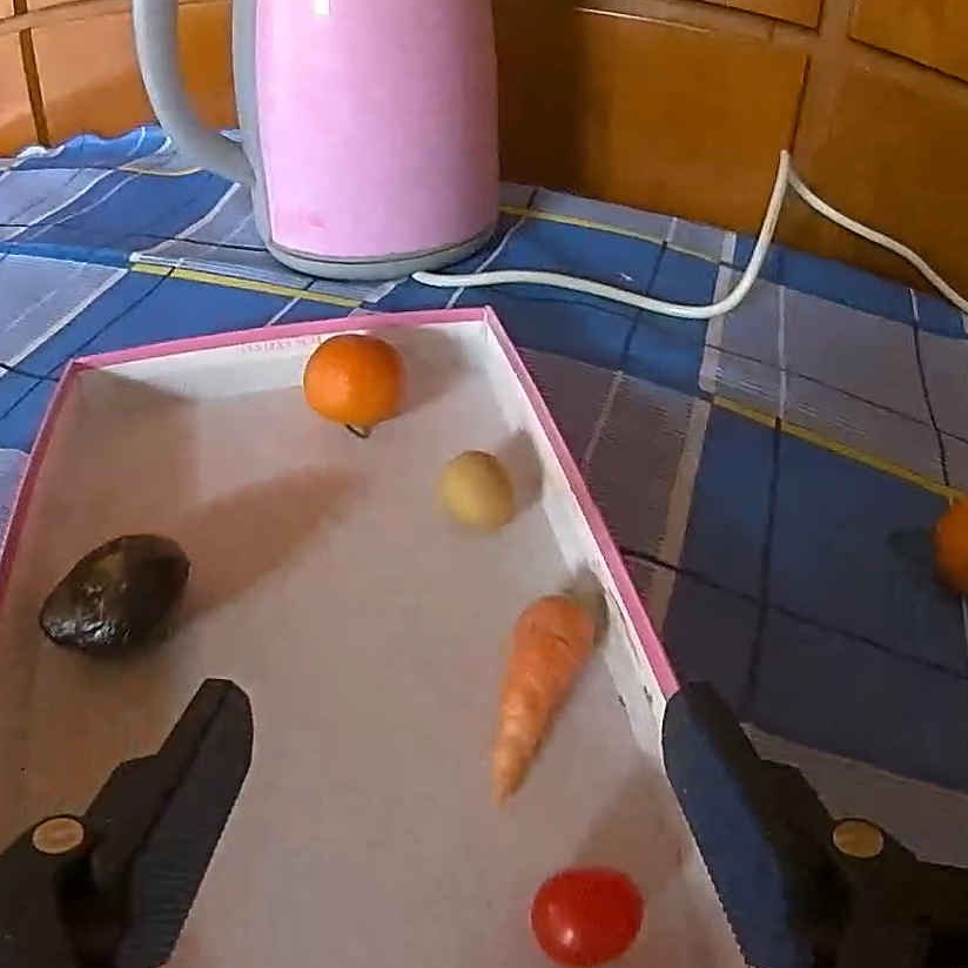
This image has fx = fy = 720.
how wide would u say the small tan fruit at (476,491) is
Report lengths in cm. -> A gripper closing on the small tan fruit at (476,491) needs an opening of about 2.4 cm.
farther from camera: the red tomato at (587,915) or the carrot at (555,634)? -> Between the red tomato at (587,915) and the carrot at (555,634), the more distant from the lens is the carrot.
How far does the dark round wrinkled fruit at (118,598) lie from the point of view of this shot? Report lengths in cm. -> The depth of the dark round wrinkled fruit at (118,598) is 19.0 cm.
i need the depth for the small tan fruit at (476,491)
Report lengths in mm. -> The estimated depth of the small tan fruit at (476,491) from the camera is 238 mm.
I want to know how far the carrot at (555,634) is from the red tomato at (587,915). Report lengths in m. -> As the crow flies, the carrot at (555,634) to the red tomato at (587,915) is 0.080 m.
